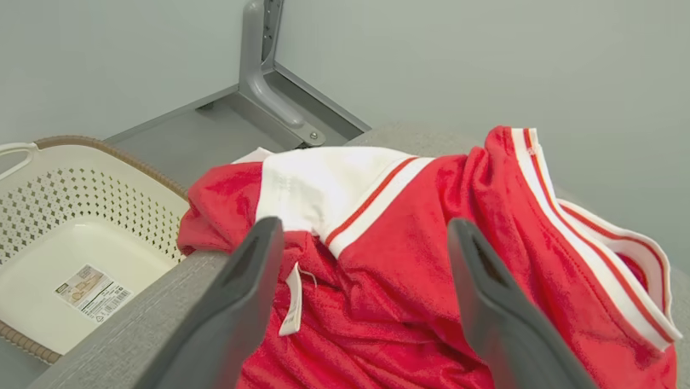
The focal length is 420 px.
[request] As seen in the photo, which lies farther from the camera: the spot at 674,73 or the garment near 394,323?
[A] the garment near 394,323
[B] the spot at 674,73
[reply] B
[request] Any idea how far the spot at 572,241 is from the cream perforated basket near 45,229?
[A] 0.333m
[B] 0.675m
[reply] B
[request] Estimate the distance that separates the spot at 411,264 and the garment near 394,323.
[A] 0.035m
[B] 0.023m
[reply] A
